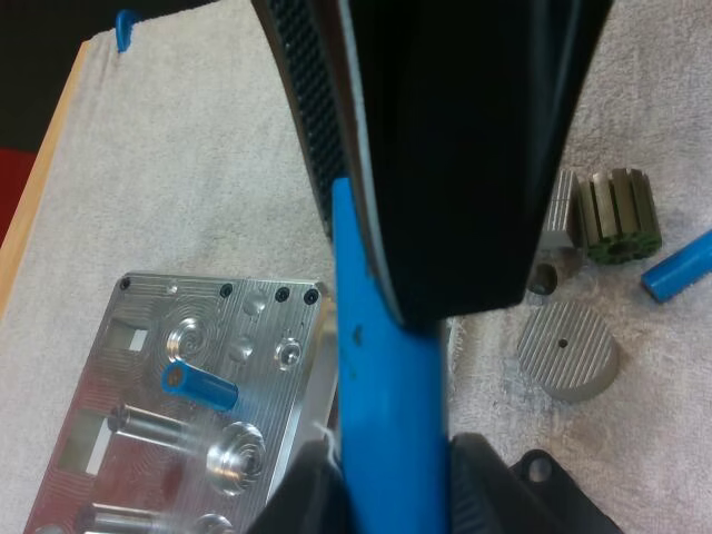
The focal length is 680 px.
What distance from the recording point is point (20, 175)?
0.991m

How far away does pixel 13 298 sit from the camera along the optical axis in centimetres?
62.2

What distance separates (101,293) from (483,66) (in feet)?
1.807

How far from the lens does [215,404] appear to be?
38.3 cm

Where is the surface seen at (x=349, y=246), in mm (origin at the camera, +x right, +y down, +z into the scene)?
(-3, -4, 89)

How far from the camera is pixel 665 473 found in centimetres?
33.1

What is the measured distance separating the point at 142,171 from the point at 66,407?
214mm

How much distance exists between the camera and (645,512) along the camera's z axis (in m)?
0.328

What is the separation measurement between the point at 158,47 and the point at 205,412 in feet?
1.408

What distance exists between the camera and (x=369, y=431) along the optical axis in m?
0.082

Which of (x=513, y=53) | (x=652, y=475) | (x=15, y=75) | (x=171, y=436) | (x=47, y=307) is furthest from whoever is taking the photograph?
(x=15, y=75)

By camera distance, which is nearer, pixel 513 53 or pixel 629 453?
pixel 513 53

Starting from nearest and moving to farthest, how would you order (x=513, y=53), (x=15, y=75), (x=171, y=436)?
(x=513, y=53) < (x=171, y=436) < (x=15, y=75)

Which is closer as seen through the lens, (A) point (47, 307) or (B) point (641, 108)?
(B) point (641, 108)

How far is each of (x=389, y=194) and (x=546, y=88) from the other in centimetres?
2.1

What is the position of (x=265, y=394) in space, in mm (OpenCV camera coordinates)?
(-60, 66, 388)

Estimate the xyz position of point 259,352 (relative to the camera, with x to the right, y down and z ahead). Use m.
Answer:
(-0.065, 0.043, 0.401)

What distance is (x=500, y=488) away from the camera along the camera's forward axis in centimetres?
7.3

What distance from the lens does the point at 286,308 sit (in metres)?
0.404

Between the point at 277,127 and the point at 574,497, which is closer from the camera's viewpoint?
the point at 574,497

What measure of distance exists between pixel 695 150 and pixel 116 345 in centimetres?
38.1

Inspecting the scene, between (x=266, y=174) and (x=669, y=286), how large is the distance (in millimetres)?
313

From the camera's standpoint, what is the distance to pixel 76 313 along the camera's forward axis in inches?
22.63
